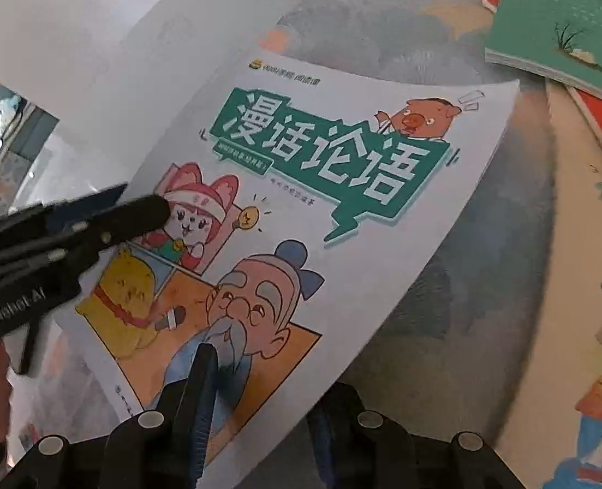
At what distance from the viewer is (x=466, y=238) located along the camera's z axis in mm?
104

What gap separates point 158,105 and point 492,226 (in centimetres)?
24.1

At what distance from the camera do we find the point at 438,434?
0.087 metres

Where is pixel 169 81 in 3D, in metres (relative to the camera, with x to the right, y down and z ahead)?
(-0.104, -0.138, 0.240)

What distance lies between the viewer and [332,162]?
0.437 ft

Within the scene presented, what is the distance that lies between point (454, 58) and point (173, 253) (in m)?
0.164

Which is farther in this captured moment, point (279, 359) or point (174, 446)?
point (279, 359)

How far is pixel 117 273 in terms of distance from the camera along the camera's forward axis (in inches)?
6.23

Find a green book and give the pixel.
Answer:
(587, 19)

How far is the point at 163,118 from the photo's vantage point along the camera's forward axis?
0.719 ft

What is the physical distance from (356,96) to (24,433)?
35.1cm

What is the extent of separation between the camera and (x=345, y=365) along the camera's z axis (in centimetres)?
10.0

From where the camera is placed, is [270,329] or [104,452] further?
[270,329]

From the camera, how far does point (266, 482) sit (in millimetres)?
101

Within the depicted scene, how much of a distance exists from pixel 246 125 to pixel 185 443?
144 millimetres

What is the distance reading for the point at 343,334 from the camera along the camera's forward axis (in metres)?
0.105

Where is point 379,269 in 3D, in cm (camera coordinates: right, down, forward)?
(2.6, 0.8, 10.9)

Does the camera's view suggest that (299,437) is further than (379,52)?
No
